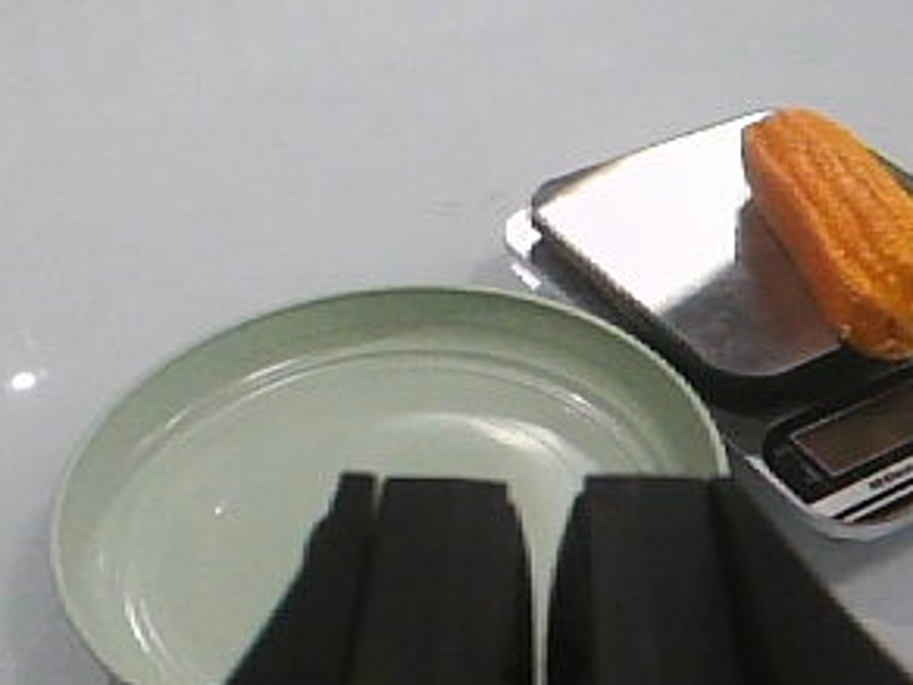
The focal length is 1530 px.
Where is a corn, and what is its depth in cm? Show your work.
Pixel: (877, 264)
Endpoints: (797, 265), (911, 194)
Span in pixels = sqrt((911 - 797)^2 + (265 - 194)^2) = 134 px
Actual span ≈ 4.3 cm
Depth = focal length * actual span / span in pixels = 1530 * 4.3 / 134 = 49.1 cm
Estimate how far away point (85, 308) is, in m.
0.58
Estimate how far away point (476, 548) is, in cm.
10.2
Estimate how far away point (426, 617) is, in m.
0.09
